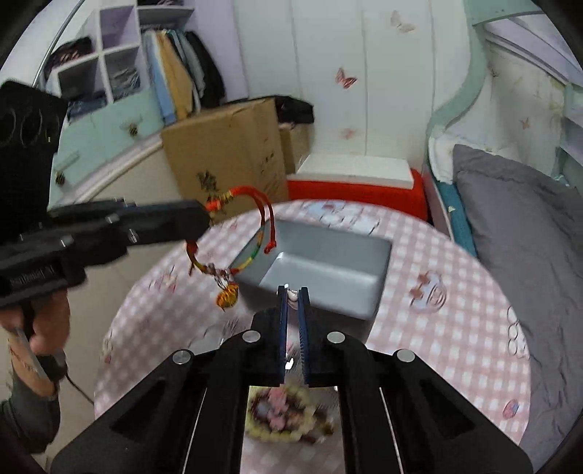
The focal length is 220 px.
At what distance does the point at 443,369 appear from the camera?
0.513 feet

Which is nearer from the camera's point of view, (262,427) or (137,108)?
(262,427)

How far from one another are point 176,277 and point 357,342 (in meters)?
0.30

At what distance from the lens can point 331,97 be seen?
111.2 cm

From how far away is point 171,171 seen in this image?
0.94m

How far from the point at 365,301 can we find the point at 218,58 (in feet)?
4.89

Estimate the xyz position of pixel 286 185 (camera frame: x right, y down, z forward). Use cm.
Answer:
(-2.4, -26.8, 114.6)

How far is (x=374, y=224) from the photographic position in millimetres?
323

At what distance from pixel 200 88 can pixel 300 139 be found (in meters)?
0.66

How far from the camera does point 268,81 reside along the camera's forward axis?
1.14 metres

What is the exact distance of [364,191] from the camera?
1.07m

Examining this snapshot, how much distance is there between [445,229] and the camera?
0.76 meters

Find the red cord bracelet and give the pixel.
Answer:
(233,241)

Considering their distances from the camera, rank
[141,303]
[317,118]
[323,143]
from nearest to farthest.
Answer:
[141,303], [317,118], [323,143]

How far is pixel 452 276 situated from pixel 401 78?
1.19 m

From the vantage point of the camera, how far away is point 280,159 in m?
1.02

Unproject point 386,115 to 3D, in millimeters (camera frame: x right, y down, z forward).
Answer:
(547, -700, 1077)

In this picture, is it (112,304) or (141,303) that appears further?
(112,304)
